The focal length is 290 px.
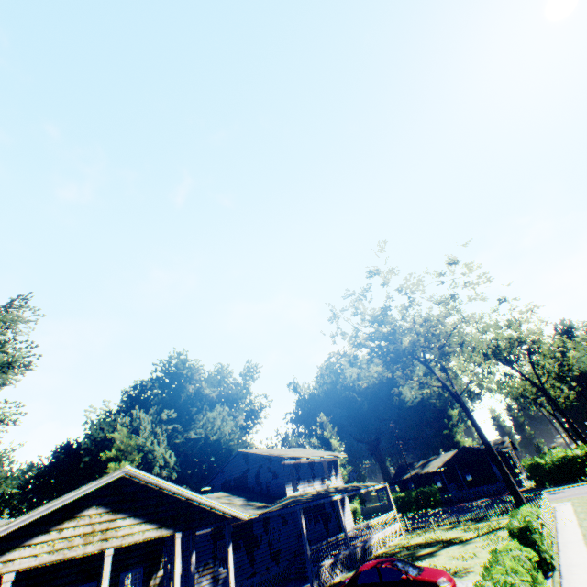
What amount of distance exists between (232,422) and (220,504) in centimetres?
2714

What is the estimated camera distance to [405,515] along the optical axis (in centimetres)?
4281

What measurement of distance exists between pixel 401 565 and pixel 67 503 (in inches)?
526

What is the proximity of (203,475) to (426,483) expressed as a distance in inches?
1553

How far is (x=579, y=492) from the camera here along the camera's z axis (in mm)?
27797

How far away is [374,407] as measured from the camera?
237ft

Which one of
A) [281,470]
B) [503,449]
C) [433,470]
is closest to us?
[281,470]

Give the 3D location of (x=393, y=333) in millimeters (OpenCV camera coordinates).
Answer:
(9806, 3895, 28656)

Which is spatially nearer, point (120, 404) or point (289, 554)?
point (289, 554)

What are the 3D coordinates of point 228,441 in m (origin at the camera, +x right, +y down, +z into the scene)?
(-8.59, 19.68, 39.00)

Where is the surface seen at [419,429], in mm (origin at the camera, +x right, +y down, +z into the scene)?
(30776, 33238, 71625)

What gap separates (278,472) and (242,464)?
4876 millimetres

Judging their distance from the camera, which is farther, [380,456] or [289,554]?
[380,456]

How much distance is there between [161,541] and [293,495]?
13495 mm

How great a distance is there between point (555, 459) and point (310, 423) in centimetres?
5080

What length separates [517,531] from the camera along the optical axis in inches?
513

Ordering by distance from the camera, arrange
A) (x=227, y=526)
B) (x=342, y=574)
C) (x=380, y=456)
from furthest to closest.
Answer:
(x=380, y=456), (x=342, y=574), (x=227, y=526)

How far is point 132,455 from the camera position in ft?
108

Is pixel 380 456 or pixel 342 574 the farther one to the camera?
pixel 380 456

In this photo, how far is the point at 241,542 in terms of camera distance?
2070 centimetres

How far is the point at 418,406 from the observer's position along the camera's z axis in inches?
2650

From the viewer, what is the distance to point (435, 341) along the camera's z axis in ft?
89.2

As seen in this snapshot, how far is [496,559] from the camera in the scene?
968cm
